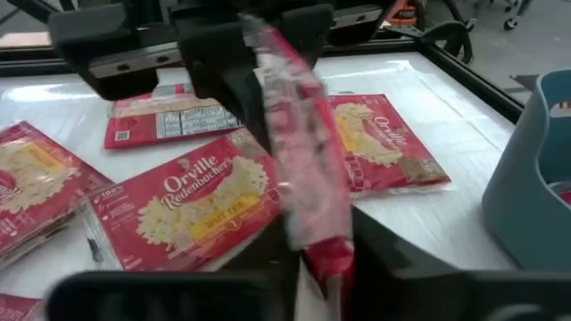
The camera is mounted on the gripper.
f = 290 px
- the spot at (86, 247) depth from viewpoint: 0.21 metres
- the spot at (388, 204) to the spot at (504, 75) dist: 2.55 metres
- depth offset the spot at (504, 75) relative to the spot at (388, 204): 1.90 metres
- camera depth of the spot at (159, 199): 0.23 metres
- the spot at (147, 143) distance from lens: 0.29 metres
- the spot at (324, 55) or the spot at (92, 111) nearer camera: the spot at (92, 111)
- dist the spot at (147, 143) to the spot at (86, 247): 0.12 metres
